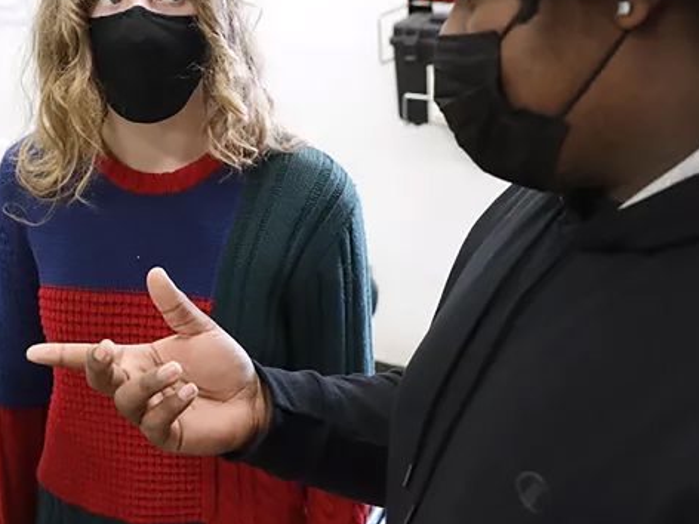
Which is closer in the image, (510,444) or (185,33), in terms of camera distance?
(510,444)

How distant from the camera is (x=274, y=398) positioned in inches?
46.0

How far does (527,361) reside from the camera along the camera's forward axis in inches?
30.8

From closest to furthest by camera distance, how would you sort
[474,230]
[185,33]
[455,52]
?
[455,52], [474,230], [185,33]

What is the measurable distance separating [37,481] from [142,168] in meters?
0.52

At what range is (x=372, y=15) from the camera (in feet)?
12.2

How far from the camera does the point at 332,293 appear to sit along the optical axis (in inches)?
58.8

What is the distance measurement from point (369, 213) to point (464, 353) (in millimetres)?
3074

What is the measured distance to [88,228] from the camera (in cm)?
147

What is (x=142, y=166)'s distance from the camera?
1499 mm

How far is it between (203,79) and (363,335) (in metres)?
0.41

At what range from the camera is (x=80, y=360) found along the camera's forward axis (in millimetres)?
1145

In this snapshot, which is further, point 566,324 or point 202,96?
point 202,96

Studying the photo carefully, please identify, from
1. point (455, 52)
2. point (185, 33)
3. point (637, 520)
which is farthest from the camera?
point (185, 33)

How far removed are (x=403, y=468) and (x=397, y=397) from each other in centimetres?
7

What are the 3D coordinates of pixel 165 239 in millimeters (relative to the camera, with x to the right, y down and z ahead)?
(-242, -29, 1469)

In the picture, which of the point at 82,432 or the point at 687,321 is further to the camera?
the point at 82,432

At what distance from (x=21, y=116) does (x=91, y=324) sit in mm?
3227

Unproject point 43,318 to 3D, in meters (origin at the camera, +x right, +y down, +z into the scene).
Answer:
(-0.43, 0.08, 1.54)

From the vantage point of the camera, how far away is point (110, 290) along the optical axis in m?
1.48

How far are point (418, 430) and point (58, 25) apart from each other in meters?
0.84

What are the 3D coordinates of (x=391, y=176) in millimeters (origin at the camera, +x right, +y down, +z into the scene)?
(139, -281, 3862)

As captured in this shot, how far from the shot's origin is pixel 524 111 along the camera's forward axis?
77 centimetres
